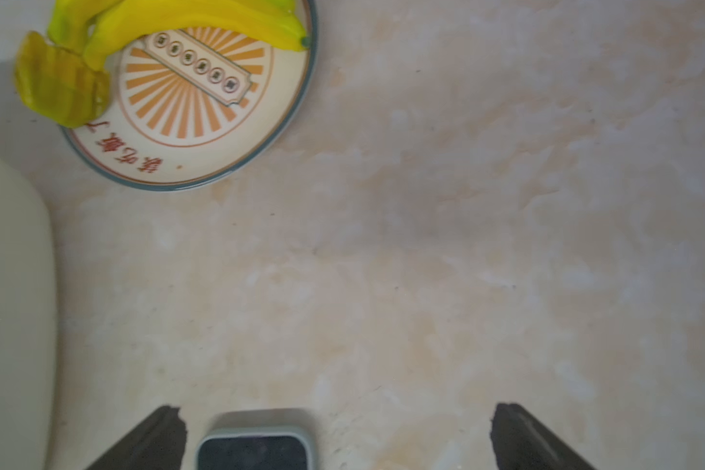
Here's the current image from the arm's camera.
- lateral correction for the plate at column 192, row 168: Left
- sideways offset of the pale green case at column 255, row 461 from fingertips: Left by 5.3 centimeters
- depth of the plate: 22.6 centimeters
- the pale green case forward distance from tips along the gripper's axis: 5.3 centimeters
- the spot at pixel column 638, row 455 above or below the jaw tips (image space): Below
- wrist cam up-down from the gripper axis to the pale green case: Down by 12.4 centimeters
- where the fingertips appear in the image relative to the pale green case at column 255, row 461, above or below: Above
